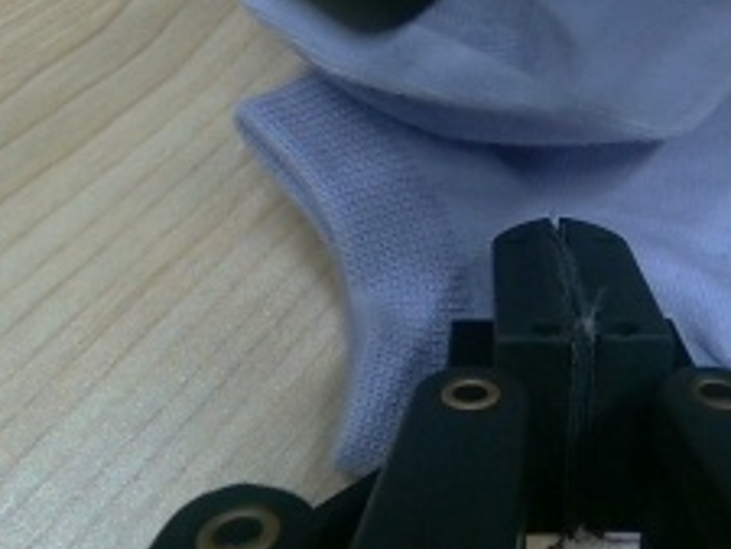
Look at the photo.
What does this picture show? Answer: It shows your black gripper over a bluish-lilac piece of fabric with a ribbed edge, lying on a light wood-grain surface.
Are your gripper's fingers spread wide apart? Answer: No, they're closed together.
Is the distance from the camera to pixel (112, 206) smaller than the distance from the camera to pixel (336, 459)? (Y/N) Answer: N.
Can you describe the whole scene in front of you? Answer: A soft, bluish-lilac knitted item with a ribbed edge lies on a pale wood-grain surface, with more fabric of a similar colour overlapping it at the top. Your black gripper, with its fingers closed, reaches in from the bottom right over the fabric. Part of a dark object also shows at the top edge.
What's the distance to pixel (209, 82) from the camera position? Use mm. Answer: 139 millimetres.
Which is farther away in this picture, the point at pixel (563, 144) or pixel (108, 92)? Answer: Pixel (108, 92).
